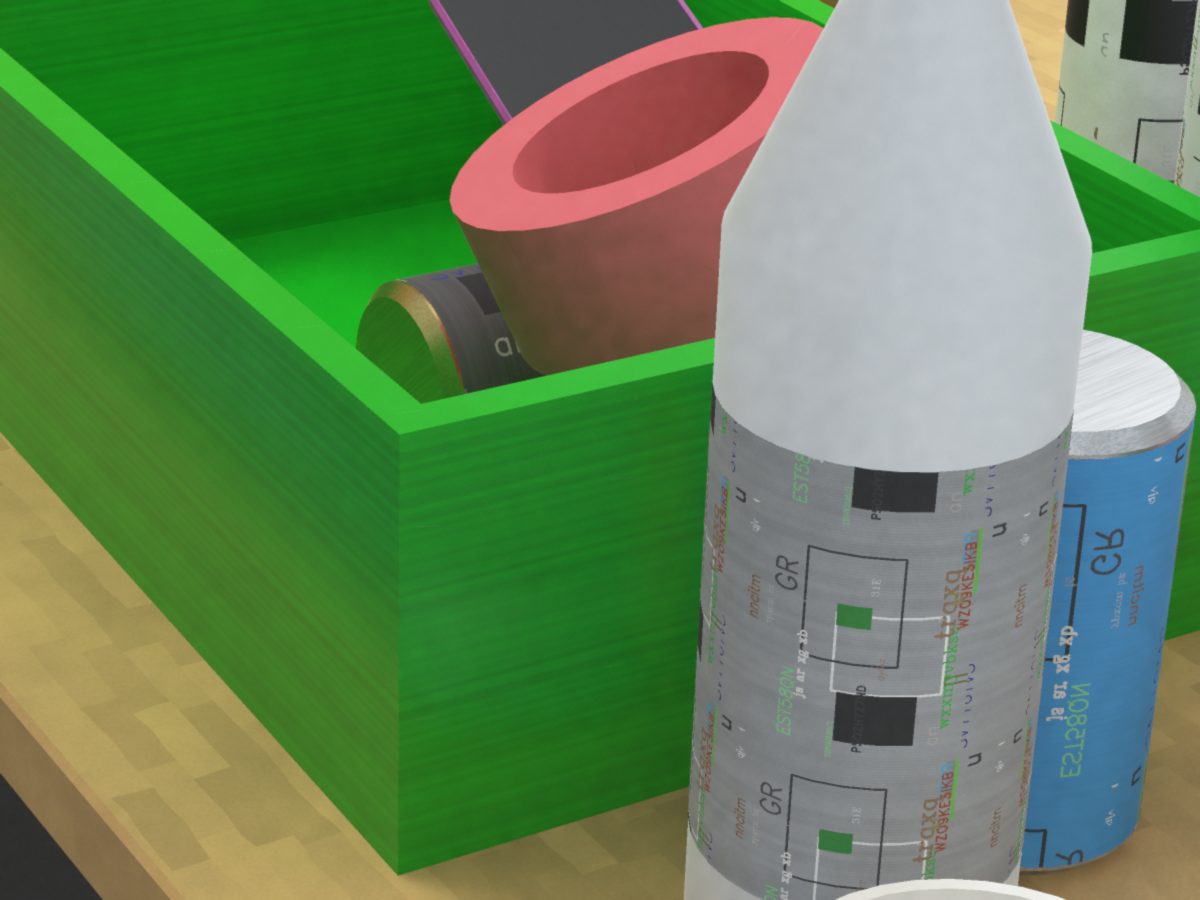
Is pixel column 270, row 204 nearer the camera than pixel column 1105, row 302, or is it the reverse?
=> Pixel column 1105, row 302.
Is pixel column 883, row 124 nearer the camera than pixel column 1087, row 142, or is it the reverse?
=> Pixel column 883, row 124.
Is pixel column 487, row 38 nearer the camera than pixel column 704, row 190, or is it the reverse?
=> Pixel column 704, row 190.
